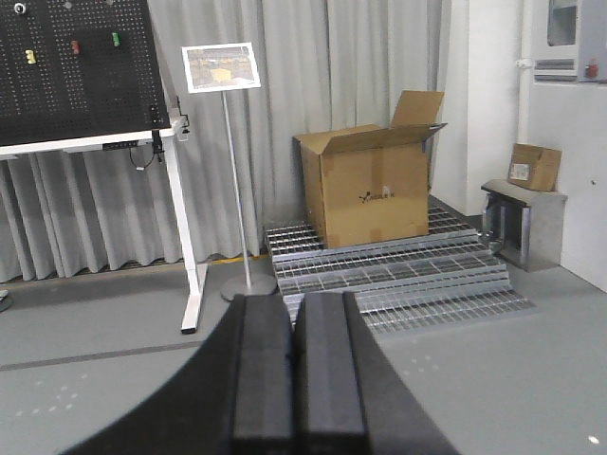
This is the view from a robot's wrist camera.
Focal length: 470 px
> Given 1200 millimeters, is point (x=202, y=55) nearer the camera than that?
no
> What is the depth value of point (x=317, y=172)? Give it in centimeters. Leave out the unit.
211.2
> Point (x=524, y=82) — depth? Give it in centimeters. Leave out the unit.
239.1
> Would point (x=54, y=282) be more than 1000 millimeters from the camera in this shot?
yes
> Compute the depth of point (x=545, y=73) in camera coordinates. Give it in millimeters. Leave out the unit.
2217
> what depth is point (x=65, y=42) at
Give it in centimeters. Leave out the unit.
166.2
